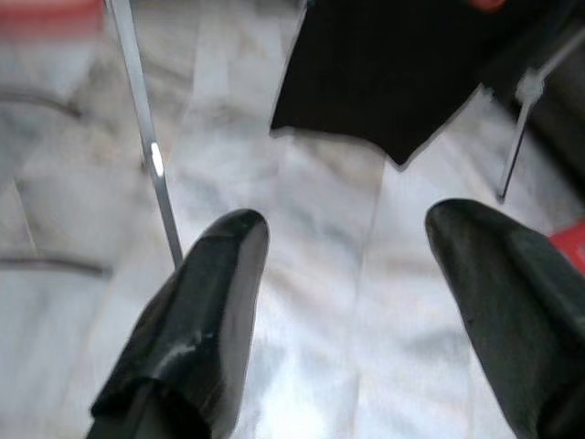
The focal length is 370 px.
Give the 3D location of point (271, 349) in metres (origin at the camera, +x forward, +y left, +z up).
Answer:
(0.816, 0.052, -0.297)

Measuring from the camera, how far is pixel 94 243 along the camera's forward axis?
85.0cm

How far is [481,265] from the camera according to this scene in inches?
2.97

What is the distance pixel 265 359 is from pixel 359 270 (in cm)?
34.3

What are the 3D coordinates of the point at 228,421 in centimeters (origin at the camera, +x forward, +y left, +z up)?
(6.9, 1.2, -3.9)

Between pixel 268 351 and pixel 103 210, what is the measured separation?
518 millimetres

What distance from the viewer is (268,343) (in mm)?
822

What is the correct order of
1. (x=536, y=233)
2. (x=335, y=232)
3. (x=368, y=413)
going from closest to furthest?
(x=536, y=233), (x=368, y=413), (x=335, y=232)

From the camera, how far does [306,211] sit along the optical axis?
1.041 meters

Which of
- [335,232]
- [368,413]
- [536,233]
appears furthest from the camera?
[335,232]

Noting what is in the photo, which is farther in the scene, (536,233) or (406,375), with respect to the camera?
(406,375)

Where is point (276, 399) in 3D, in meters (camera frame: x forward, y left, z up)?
(0.764, 0.037, -0.382)

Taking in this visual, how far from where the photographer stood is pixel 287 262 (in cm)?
94.0

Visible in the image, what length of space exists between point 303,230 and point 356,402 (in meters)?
0.437

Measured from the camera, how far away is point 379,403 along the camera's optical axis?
0.813 m

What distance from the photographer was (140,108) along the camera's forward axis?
20.31 inches

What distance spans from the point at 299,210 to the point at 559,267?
38.31 inches

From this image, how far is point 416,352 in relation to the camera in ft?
2.953

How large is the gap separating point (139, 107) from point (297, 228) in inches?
22.50

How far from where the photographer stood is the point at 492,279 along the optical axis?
0.072 metres

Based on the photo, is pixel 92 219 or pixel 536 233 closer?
pixel 536 233

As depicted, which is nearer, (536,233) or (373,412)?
(536,233)

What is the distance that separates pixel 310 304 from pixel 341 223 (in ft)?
0.872
